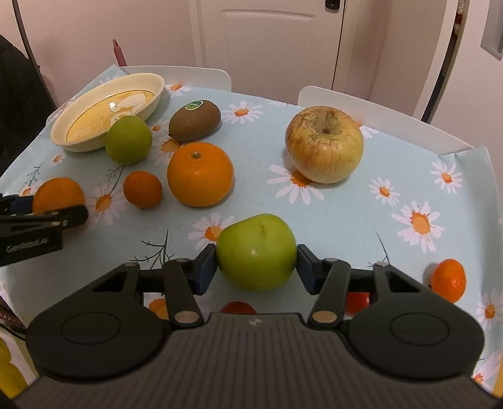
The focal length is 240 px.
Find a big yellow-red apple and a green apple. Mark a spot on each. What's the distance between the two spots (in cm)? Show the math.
Big yellow-red apple: at (324, 147), depth: about 17.9 cm
Green apple: at (256, 251), depth: about 11.5 cm
Offset in the image plane: about 8.5 cm
Depth offset = 17.9 - 11.5 = 6.4 cm
Straight-line distance = sqrt(offset in the image plane^2 + depth offset^2) = sqrt(8.5^2 + 6.4^2) = 10.6 cm
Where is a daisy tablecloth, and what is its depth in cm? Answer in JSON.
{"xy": [392, 164], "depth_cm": 23.9}
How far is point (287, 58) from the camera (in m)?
1.05
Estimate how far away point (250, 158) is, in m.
0.24
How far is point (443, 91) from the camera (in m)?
0.24
